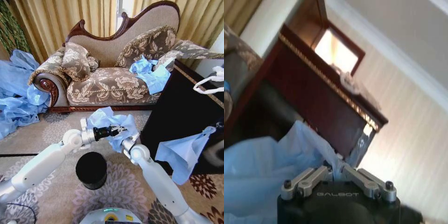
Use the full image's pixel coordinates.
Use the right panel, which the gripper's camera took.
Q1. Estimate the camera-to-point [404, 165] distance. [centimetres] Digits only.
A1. 248

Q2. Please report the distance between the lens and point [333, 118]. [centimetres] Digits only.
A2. 54

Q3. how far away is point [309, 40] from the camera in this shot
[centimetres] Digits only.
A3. 278

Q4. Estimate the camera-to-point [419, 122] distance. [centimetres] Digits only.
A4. 256

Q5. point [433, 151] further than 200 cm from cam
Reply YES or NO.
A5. YES

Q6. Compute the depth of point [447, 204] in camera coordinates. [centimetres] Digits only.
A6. 241

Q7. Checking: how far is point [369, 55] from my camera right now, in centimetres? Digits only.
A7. 273

